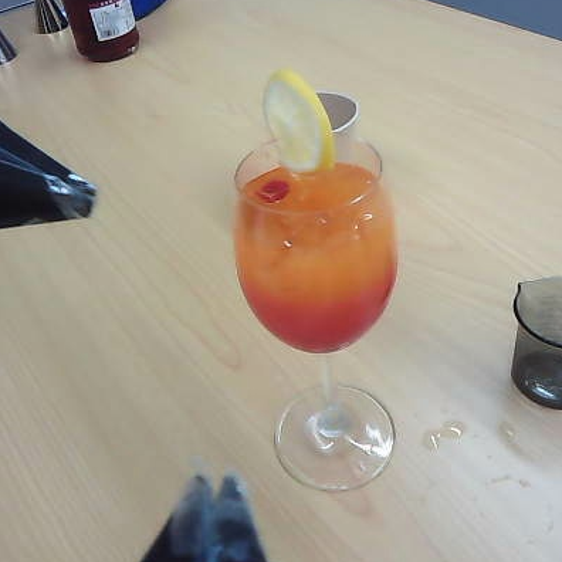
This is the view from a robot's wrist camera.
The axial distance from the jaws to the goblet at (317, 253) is 16.2 centimetres.
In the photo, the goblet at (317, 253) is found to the right of the gripper.
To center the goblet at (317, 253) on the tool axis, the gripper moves 2.2 centimetres to the right and 6.3 centimetres down.
